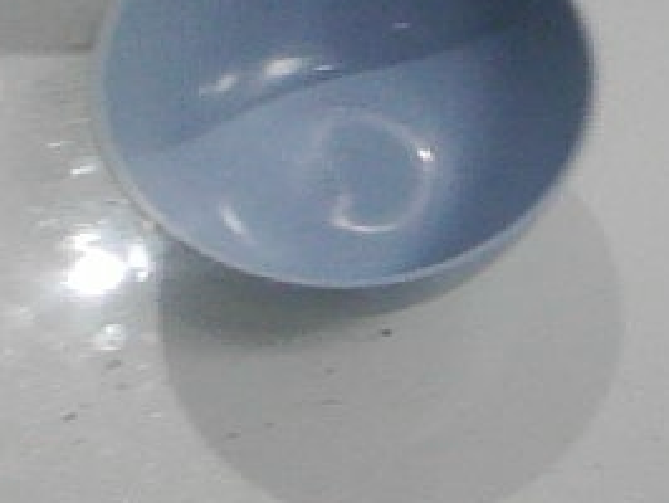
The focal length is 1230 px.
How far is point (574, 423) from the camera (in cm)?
34.6
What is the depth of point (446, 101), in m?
0.379
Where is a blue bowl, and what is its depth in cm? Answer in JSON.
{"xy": [345, 74], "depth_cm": 38.5}
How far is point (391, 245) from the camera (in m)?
0.366
